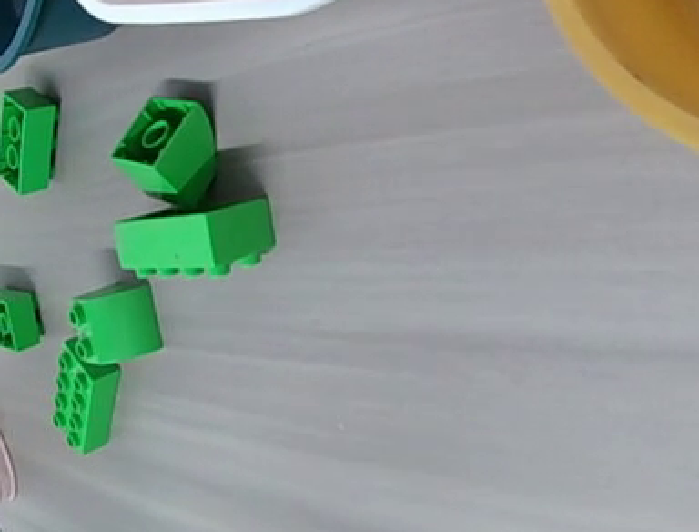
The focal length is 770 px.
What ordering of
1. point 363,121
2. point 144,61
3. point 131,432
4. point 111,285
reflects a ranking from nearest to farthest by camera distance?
point 363,121, point 144,61, point 111,285, point 131,432

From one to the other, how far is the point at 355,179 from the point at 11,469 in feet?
1.462

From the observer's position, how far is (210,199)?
12.10 inches

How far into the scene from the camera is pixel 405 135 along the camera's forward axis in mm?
241

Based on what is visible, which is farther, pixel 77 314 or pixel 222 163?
pixel 77 314

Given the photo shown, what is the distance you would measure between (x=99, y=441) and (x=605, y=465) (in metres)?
0.293

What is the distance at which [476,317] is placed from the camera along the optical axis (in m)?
0.238

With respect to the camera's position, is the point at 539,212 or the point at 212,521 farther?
the point at 212,521

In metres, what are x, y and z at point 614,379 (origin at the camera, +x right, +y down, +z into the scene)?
(0.076, 0.033, 0.212)

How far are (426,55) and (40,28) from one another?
0.500 feet

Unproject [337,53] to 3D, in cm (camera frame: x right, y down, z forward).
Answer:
(-0.6, -7.1, 25.0)

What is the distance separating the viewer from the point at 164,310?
1.139ft

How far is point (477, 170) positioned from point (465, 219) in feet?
0.053

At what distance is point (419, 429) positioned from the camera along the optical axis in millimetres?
264

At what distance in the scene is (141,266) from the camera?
0.976ft

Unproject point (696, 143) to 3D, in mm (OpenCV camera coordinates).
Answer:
(58, -22, 121)

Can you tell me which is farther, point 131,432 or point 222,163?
point 131,432

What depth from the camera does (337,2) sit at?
24.6 cm

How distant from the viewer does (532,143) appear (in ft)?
0.697

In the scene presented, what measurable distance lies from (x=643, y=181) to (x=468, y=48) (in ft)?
0.214

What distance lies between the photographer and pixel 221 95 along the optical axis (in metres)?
0.292

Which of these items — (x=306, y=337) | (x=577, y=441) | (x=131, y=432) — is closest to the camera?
(x=577, y=441)

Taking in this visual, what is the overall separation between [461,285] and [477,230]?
0.062ft
